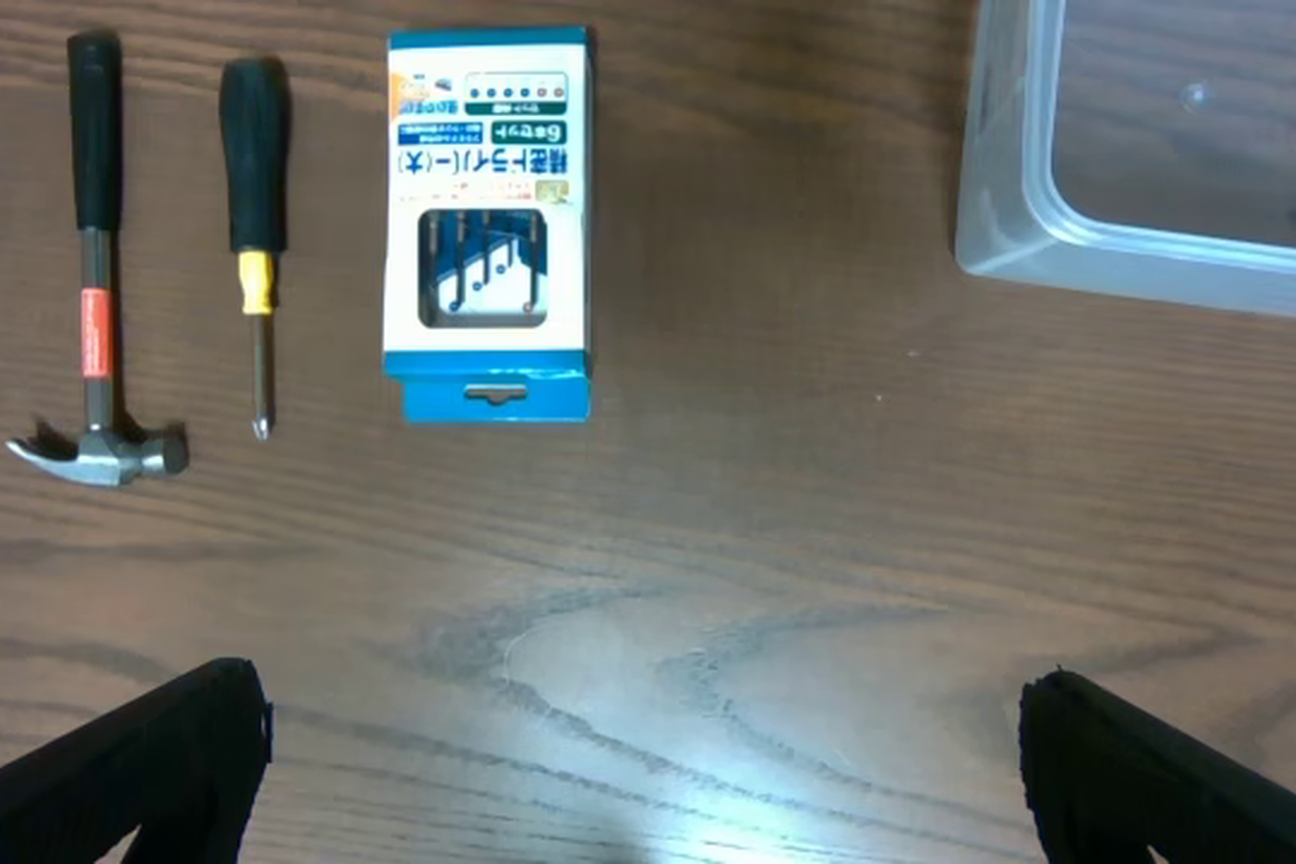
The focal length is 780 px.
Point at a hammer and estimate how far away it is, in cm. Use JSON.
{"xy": [116, 454], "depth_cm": 30.7}
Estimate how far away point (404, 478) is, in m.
0.315
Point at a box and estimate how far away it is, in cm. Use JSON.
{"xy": [488, 85], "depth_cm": 29.2}
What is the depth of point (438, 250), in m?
0.298
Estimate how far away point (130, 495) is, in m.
0.320
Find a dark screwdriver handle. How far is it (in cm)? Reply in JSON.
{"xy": [253, 85], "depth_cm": 30.7}
